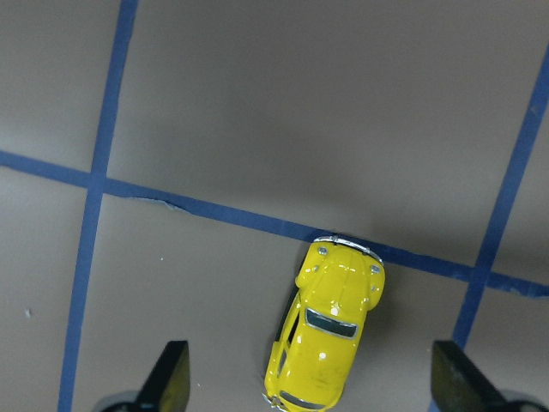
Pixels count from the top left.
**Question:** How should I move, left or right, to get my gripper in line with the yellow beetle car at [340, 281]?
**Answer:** Right.

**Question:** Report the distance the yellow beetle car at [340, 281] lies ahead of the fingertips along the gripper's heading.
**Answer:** 0.047 meters.

